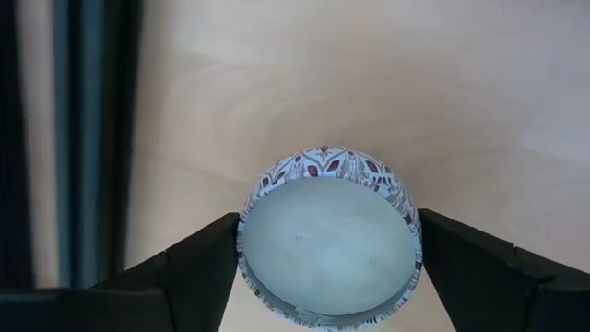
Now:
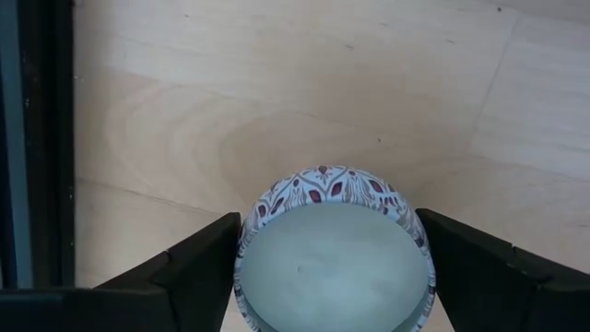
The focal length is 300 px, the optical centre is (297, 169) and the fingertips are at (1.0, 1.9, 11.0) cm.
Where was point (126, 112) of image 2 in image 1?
[185, 89]
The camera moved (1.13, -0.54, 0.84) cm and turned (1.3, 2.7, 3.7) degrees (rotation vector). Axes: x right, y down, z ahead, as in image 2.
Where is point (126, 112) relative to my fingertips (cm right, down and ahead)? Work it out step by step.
Same point in image 1: (185, 89)
Lens distortion: small
With the camera's turn undone = (185, 89) rotated by (-1.3, -2.7, -3.7) degrees = (164, 103)
Shift in x = 164 − 126 = 38 px
Pixels from centre = 164 − 297 = -133 px
Depth = (focal length × move right − pixels from centre × move ahead) ÷ shift = (300 × 1.13 − (-133) × 0.84) ÷ 38 = (339 − (-111.72)) ÷ 38 = 450.72 ÷ 38 = 11.9 cm
Right of the camera = (x − centre x) × depth ÷ focal length = (126 − 297) × 11.9 ÷ 300 = -6.8 cm
Down from the camera = (y − centre y) × depth ÷ focal length = (112 − 169) × 11.9 ÷ 300 = -2.3 cm
From the fingertips = (right, down, depth) − fingertips = (-6.8, -2.3, 11.9) − (1.0, 1.9, 11.0) = (-7.8, -4.2, 0.9) cm
Would the fingertips close on that exact spot? no
